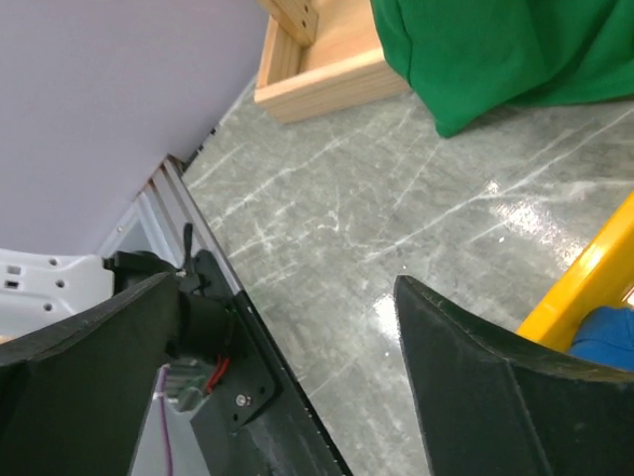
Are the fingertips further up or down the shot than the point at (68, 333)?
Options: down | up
up
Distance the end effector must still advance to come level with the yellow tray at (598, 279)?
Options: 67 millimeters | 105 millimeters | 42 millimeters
42 millimeters
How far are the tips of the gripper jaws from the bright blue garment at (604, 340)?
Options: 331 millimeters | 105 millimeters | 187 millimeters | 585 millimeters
187 millimeters
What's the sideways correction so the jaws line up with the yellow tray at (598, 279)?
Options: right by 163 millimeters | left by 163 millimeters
right by 163 millimeters
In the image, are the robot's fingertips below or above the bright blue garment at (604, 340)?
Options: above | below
above
